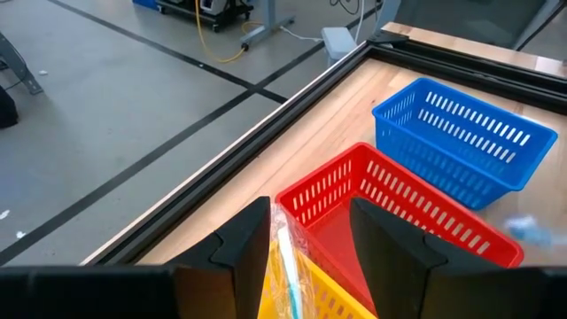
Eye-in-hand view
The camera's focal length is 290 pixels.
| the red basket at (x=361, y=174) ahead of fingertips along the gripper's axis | 7 inches |
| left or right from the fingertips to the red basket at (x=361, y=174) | Right |
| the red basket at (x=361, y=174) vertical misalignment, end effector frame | 2 inches down |
